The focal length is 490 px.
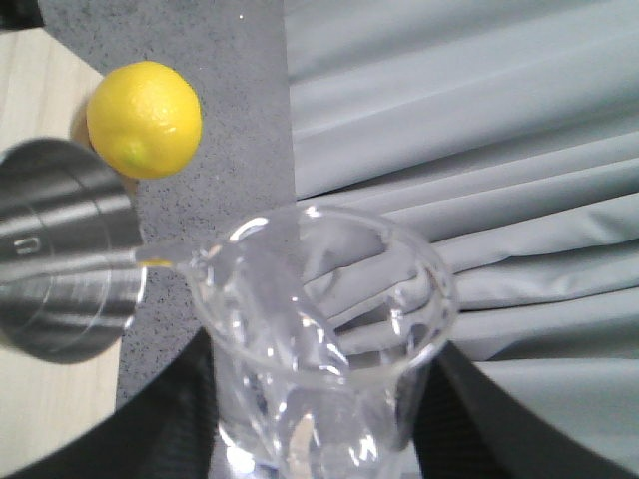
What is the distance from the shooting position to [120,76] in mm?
285

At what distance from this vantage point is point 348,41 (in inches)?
27.95

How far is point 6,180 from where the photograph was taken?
0.102 metres

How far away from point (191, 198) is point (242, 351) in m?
0.368

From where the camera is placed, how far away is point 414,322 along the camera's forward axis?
0.457 ft

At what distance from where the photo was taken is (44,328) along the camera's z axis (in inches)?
4.32

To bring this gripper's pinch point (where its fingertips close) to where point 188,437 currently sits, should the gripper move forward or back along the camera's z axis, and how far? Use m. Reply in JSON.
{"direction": "back", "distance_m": 0.034}

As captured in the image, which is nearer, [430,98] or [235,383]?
[235,383]

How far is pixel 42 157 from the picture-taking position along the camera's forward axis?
105 millimetres

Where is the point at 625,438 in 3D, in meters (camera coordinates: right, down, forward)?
(0.301, 0.209, 0.490)

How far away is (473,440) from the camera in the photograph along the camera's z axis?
2.99 inches

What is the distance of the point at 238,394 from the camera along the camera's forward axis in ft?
0.287

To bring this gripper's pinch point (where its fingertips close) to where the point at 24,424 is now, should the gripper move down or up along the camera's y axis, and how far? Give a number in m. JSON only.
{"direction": "down", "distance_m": 0.061}

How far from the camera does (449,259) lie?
21.53 inches

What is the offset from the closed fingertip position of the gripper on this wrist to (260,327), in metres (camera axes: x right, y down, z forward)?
(-0.015, -0.010, -0.009)

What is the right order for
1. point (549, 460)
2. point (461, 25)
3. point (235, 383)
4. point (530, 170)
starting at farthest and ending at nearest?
point (461, 25)
point (530, 170)
point (235, 383)
point (549, 460)

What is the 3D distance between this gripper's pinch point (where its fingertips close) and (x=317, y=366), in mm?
5

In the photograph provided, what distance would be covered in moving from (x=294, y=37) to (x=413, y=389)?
0.731 metres

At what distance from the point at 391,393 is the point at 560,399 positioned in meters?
0.482

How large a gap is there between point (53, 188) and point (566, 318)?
495 millimetres

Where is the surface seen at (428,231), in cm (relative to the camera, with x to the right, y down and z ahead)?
(12.7, 0.3, 58.5)

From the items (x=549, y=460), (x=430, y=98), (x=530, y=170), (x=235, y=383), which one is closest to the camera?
(x=549, y=460)

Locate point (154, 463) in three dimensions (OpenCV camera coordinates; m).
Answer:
(-0.023, 0.031, 0.066)

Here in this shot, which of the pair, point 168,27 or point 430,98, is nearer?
point 168,27

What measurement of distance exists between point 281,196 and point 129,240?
499 mm

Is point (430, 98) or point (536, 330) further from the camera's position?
point (430, 98)

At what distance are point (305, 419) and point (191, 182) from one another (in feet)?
1.222
